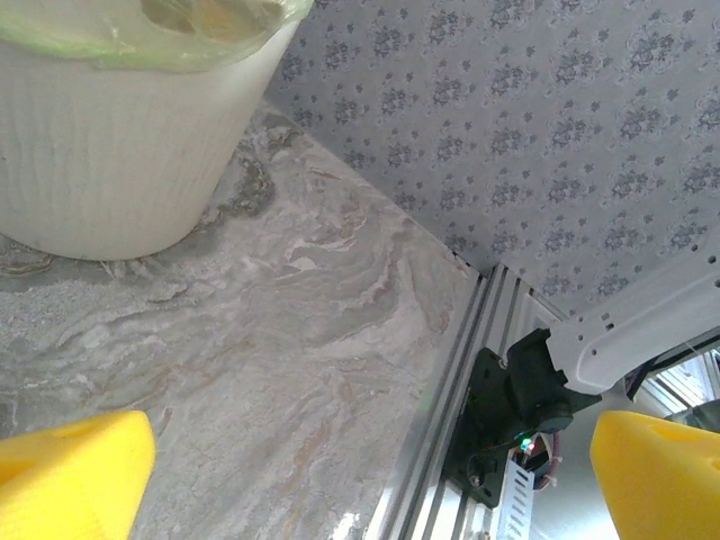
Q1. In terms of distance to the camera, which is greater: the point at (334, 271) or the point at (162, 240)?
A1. The point at (334, 271)

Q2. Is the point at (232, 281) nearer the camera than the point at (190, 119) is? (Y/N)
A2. N

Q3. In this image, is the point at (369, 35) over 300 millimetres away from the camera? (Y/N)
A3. Y

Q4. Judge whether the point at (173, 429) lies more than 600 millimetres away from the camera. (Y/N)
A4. N

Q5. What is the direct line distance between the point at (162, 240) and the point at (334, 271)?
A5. About 204 millimetres

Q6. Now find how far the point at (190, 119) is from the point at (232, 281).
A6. About 199 millimetres

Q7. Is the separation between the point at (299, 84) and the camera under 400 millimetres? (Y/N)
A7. N

